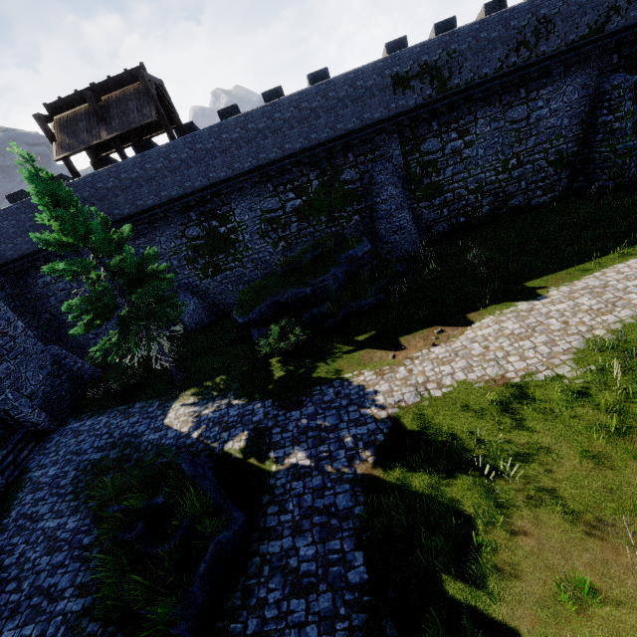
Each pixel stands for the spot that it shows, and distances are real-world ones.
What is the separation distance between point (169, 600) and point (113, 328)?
20.0 m

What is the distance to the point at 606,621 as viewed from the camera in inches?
198

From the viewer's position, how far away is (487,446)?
8383 mm

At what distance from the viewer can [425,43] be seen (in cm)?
1584

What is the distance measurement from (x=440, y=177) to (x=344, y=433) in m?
16.8

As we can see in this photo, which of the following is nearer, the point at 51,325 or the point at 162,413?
the point at 162,413

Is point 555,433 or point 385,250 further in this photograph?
point 385,250

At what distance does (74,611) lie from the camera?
820 centimetres

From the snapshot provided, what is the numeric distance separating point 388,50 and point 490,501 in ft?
77.5

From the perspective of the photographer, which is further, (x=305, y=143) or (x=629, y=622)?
(x=305, y=143)

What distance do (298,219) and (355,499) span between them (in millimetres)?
16104

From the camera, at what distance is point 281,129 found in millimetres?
17094

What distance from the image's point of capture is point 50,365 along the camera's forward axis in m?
17.8

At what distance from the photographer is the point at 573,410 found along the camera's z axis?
8016 millimetres

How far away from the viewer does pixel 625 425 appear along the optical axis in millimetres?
7453

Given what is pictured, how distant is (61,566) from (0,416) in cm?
1047

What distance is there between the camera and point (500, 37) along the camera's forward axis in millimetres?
15984

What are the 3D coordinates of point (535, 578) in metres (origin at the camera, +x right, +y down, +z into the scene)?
(3.98, 4.76, 5.83)

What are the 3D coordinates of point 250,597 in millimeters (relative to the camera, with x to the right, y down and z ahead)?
(-1473, 6030, 6879)

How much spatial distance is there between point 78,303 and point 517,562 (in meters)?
14.5

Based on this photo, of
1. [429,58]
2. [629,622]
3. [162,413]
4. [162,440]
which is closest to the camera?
[629,622]

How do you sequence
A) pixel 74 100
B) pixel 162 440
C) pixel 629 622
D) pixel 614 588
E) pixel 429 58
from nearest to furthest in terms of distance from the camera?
pixel 629 622
pixel 614 588
pixel 162 440
pixel 429 58
pixel 74 100

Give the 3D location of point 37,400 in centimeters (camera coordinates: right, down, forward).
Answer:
(-1459, 426, 1653)
